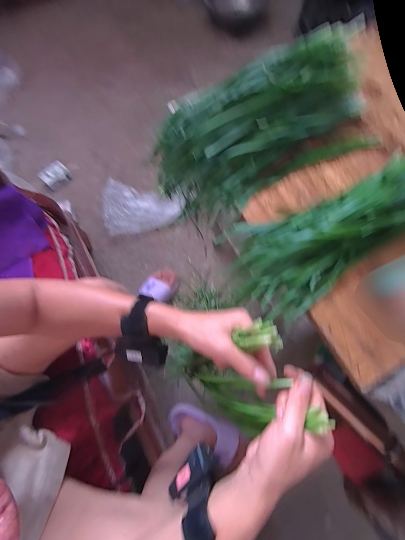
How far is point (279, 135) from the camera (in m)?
0.339
